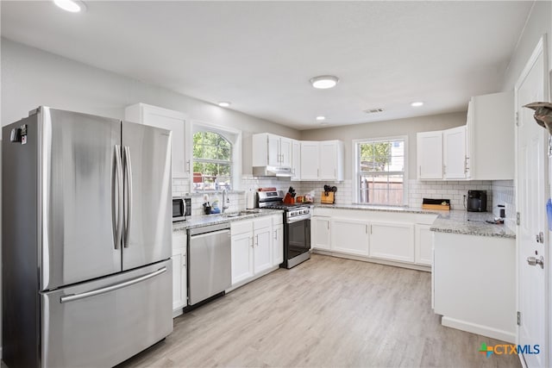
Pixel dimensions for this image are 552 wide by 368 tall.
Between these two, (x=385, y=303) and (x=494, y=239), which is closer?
(x=494, y=239)

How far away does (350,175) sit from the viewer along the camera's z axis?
5562mm

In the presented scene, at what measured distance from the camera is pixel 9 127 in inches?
79.4

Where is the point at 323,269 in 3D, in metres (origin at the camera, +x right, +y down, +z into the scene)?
(0.72, 1.29, 4.33)

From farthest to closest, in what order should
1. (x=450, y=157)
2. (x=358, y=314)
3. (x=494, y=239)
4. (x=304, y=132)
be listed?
1. (x=304, y=132)
2. (x=450, y=157)
3. (x=358, y=314)
4. (x=494, y=239)

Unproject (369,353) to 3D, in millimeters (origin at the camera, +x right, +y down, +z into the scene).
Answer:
(727, 1320, 2225)

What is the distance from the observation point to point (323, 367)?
6.78 feet

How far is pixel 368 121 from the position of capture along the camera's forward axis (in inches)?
204

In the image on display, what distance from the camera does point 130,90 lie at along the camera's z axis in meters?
3.01

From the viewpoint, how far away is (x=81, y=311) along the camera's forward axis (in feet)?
6.06

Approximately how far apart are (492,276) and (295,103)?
9.58ft

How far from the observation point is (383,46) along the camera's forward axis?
2.32m

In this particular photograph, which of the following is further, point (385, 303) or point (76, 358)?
point (385, 303)

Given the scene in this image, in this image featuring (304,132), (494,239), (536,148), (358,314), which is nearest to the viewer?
(536,148)

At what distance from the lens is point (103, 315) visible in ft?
6.37

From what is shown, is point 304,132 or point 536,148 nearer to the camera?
point 536,148

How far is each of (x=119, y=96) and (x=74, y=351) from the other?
7.42 feet

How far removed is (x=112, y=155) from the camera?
6.59 feet

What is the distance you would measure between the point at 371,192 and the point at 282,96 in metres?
2.80

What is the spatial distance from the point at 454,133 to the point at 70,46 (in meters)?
4.49

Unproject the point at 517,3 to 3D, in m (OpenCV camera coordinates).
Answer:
(1.50, -1.12, 1.78)

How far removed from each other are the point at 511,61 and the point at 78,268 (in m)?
3.80

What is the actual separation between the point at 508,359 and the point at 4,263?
3.76m
